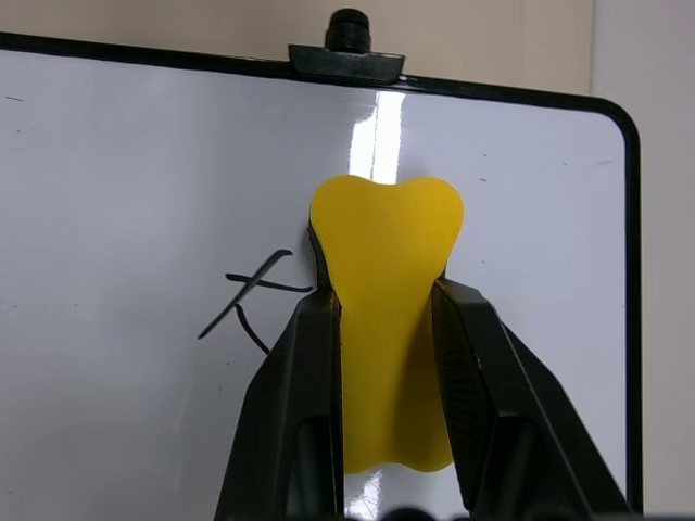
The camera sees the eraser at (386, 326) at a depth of nine centimetres.
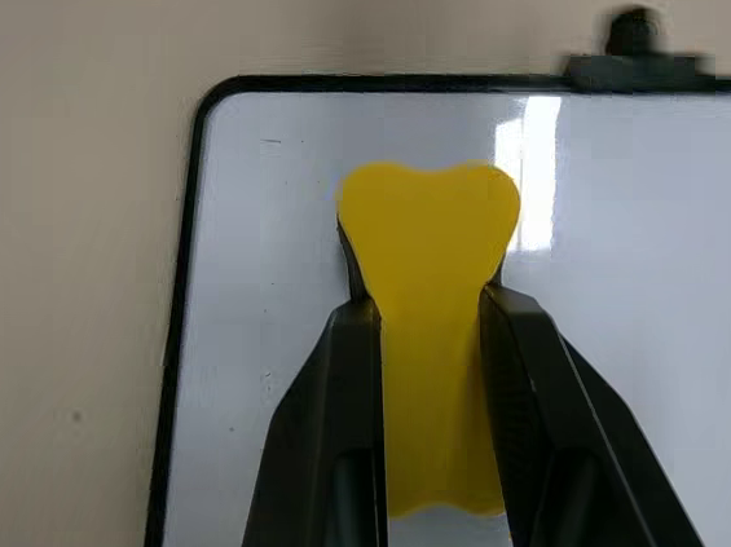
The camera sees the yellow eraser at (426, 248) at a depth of ten centimetres.
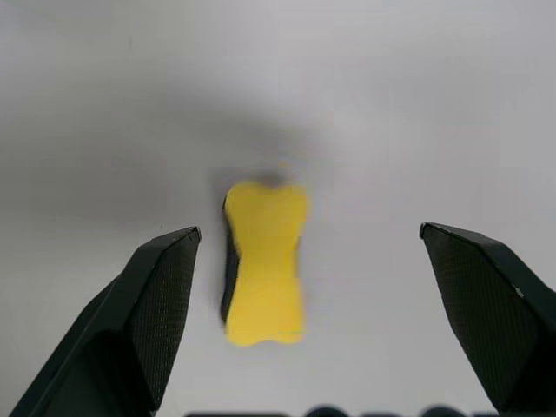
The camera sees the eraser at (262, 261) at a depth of sixteen centimetres.
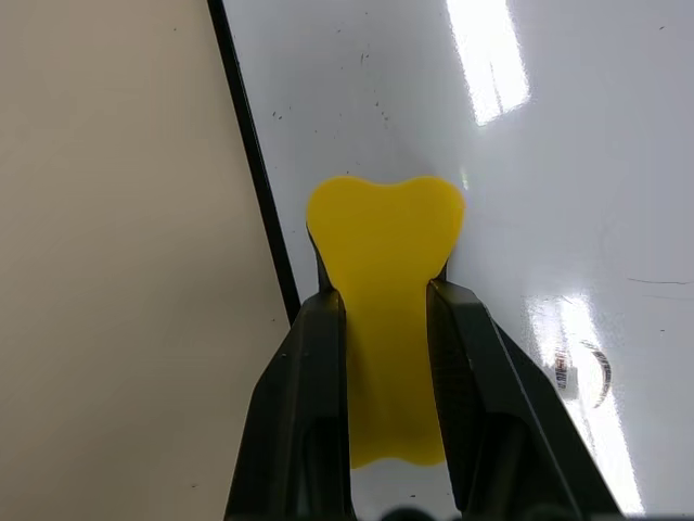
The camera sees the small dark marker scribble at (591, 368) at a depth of eleven centimetres.
